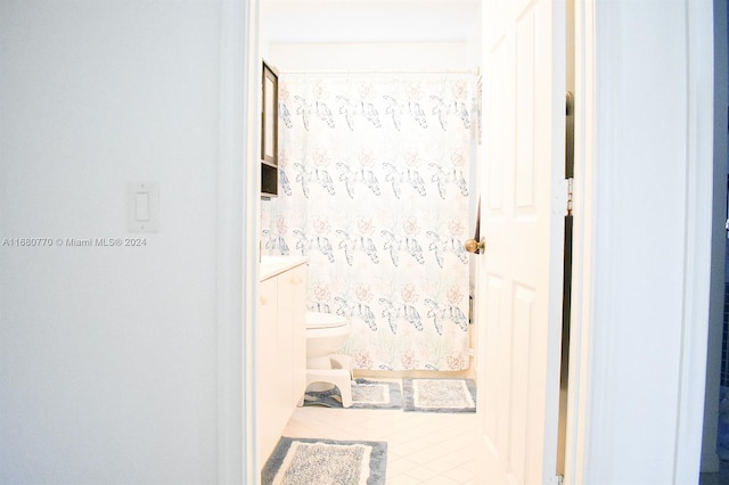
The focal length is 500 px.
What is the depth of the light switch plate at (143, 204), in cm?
107.0
